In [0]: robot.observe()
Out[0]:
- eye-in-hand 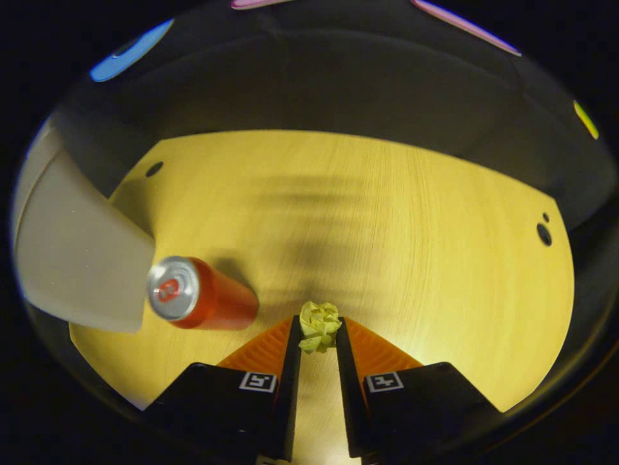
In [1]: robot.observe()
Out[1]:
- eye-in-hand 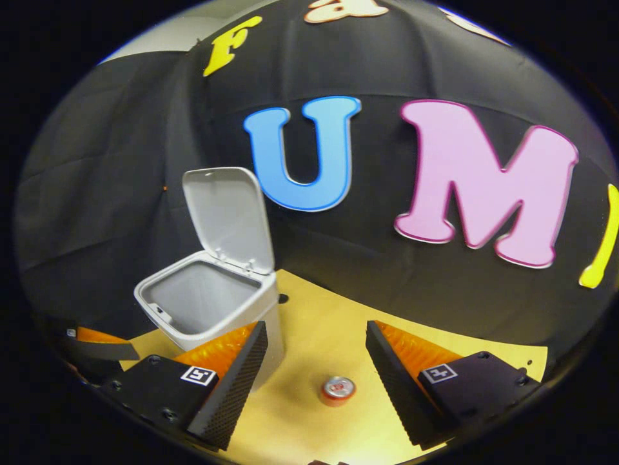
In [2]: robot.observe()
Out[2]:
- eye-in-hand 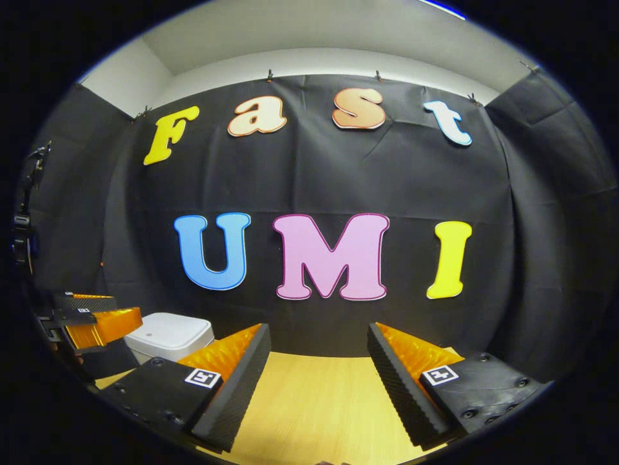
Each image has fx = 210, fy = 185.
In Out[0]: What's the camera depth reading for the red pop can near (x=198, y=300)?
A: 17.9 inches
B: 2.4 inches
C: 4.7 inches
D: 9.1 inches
C
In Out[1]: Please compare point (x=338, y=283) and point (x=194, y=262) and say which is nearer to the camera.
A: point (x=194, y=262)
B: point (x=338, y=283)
A
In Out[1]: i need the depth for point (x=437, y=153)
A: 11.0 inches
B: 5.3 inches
A
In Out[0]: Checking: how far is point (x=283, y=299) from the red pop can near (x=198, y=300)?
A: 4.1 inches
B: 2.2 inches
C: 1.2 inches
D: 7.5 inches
A
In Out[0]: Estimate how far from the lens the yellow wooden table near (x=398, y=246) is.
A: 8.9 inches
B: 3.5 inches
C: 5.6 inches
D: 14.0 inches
A
